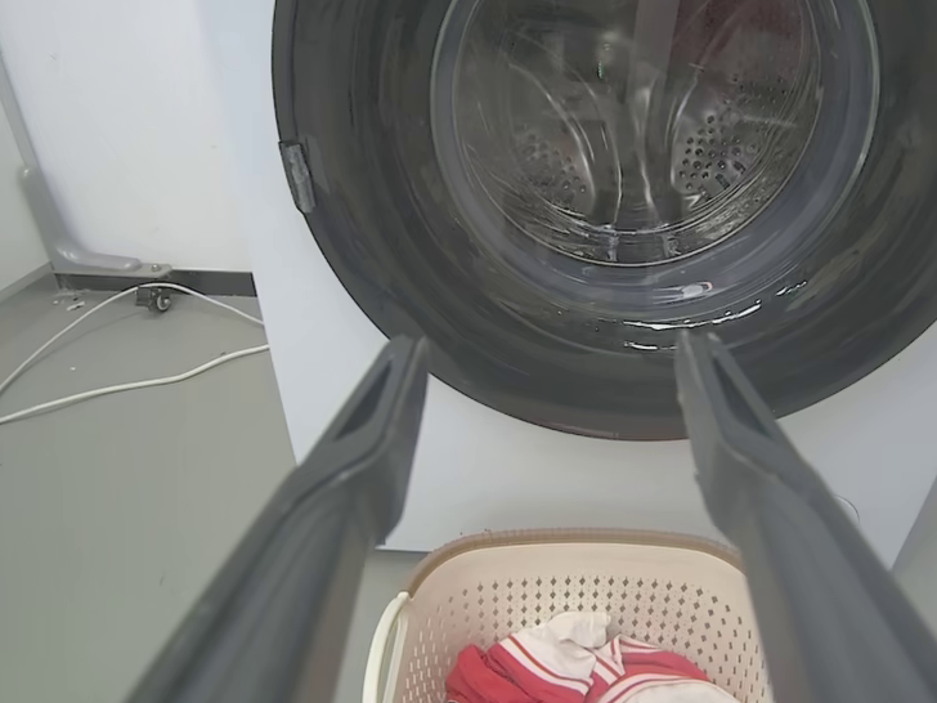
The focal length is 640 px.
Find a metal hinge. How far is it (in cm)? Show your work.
Location: (297, 174)
Endpoints: (289, 142), (308, 213)
Span in the image = √((308 - 289)² + (213 - 142)²) = 73 px
Real span ≈ 4.8 cm
Depth = focal length × real span / span in the image = 640 × 4.8 / 73 = 42.1 cm
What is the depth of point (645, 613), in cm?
57.1
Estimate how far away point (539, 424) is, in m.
0.52
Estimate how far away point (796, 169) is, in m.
0.48
